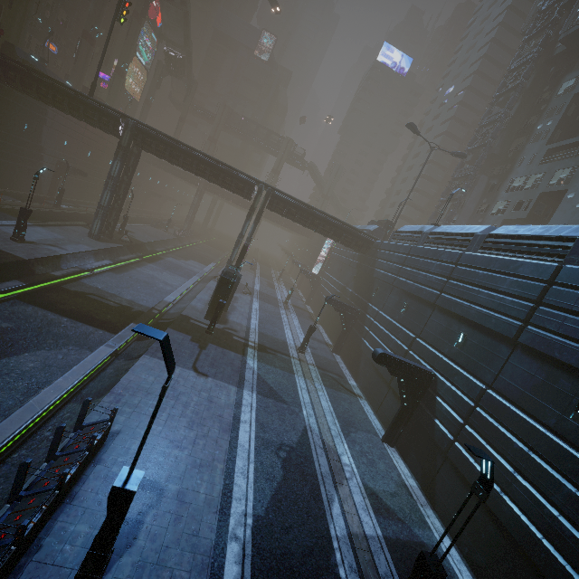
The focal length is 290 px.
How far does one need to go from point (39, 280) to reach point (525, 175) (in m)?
48.2

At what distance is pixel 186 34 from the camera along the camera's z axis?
52750 mm

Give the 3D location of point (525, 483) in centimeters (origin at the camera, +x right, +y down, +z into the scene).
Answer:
(820, 676, 1008)

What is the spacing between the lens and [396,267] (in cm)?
2455

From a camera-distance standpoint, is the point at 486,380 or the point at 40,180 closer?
the point at 486,380

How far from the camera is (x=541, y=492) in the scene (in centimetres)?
961

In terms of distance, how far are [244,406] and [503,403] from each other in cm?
1120

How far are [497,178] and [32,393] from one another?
50.2 metres

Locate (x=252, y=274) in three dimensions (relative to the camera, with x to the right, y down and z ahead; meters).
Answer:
(-6.38, -2.60, 50.41)

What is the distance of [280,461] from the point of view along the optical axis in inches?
460

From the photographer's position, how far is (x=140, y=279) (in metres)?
27.6

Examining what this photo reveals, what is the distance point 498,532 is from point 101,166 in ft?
200

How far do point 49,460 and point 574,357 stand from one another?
16827 mm

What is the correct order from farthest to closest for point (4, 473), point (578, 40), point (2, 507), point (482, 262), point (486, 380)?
point (578, 40) → point (482, 262) → point (486, 380) → point (4, 473) → point (2, 507)

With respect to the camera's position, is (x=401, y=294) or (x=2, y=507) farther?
(x=401, y=294)

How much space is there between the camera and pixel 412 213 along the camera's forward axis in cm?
6066

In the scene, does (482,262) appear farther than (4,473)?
Yes

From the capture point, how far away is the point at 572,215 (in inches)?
1070

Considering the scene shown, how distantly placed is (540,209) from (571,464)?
1299 inches

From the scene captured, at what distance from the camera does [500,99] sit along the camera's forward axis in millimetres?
42344

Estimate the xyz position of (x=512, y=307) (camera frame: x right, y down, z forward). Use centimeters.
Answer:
(1013, 80, 1316)

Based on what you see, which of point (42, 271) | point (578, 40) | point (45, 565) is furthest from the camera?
point (578, 40)

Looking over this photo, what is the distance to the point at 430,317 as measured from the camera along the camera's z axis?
18375mm
